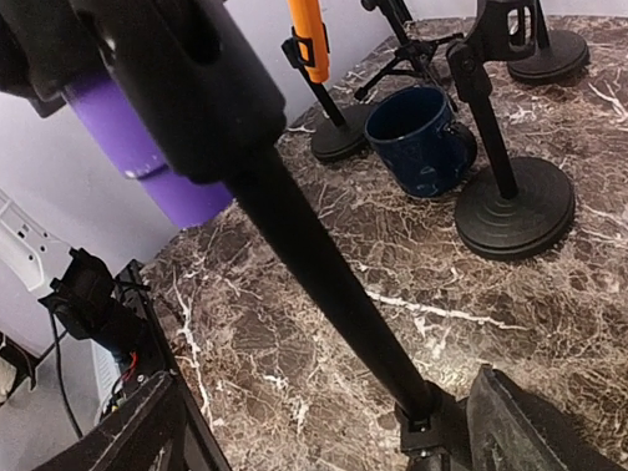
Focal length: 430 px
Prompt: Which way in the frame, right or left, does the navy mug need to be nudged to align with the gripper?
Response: left

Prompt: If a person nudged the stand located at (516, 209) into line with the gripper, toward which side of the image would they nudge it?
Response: left

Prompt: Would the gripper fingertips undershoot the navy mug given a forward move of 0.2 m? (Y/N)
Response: Y

